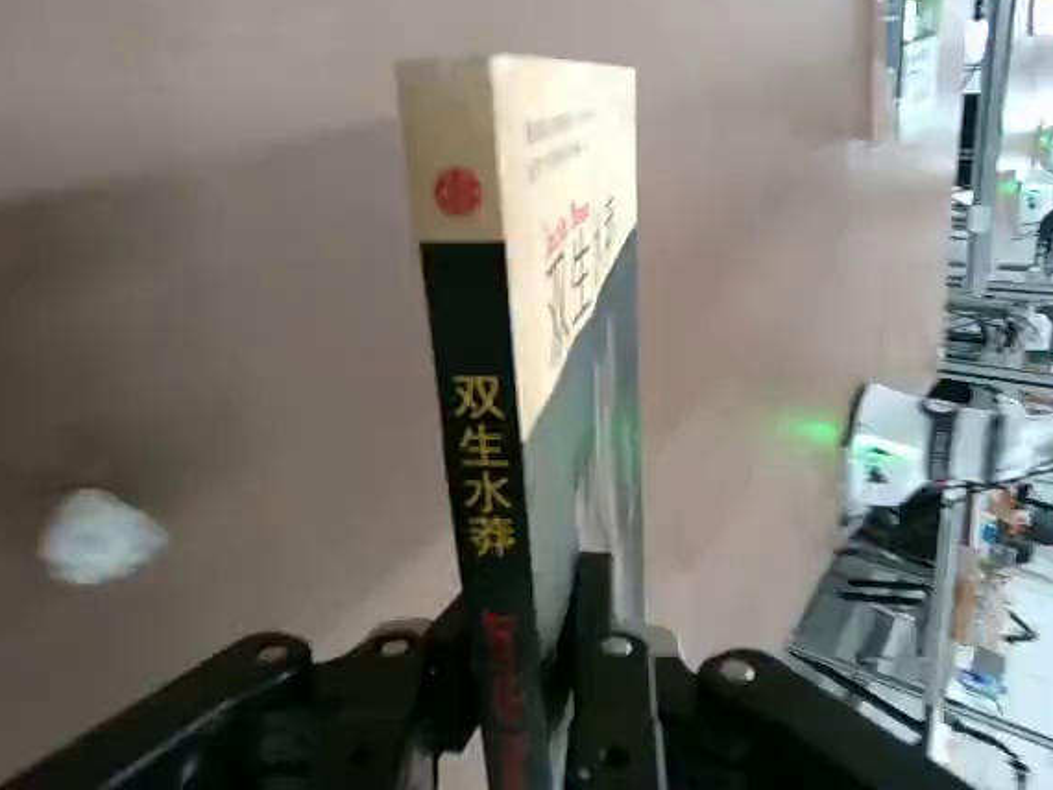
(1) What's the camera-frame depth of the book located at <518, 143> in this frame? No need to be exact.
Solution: 9 centimeters
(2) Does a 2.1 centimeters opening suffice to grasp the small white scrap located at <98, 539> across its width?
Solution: no
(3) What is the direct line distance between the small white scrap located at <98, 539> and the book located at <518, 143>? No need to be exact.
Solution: 24 centimeters
